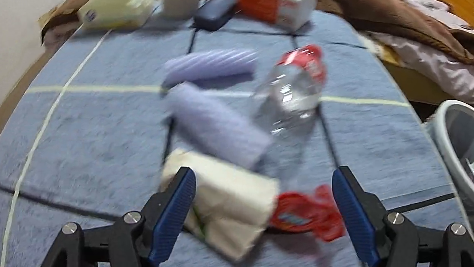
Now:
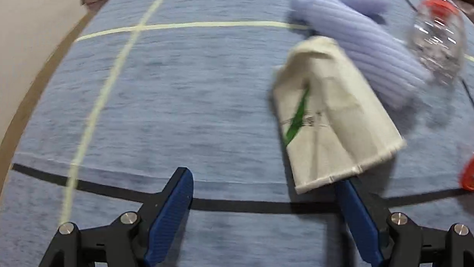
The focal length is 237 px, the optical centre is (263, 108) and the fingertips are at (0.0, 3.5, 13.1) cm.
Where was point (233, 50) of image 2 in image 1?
[117, 111]
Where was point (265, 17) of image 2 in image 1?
[146, 83]
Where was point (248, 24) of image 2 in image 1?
[133, 89]
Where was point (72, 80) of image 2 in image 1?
[21, 125]
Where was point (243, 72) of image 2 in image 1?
[119, 128]
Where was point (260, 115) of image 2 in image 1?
[121, 158]
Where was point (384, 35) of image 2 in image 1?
[219, 112]
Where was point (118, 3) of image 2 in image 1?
[57, 62]
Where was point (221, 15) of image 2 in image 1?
[118, 80]
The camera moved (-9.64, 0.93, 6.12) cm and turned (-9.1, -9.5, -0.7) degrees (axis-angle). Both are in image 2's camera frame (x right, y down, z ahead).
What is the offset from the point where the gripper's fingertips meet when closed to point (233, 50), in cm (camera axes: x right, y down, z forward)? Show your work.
Same point in image 1: (117, 111)
Lens distortion: too large to triangulate
Depth ~ 18.1 cm
Right of the camera = (x - centre x) * depth / focal length = (233 - 263) * 18.1 / 237 = -2.3 cm
Down from the camera = (y - centre y) * depth / focal length = (50 - 108) * 18.1 / 237 = -4.4 cm
Offset = (right, down, depth) - fingertips = (-2.3, -4.4, 18.1) - (0.0, 3.5, 13.1) = (-2.3, -7.9, 5.0) cm
Between the fingers? no
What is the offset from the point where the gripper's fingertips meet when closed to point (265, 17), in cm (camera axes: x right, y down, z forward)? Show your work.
Same point in image 1: (146, 83)
Lens distortion: too large to triangulate
Depth ~ 20.9 cm
Right of the camera ~ 0.3 cm
Down from the camera ~ -8.4 cm
Offset = (right, down, depth) - fingertips = (0.3, -8.4, 20.9) - (0.0, 3.5, 13.1) = (0.3, -11.9, 7.8) cm
Between the fingers? no
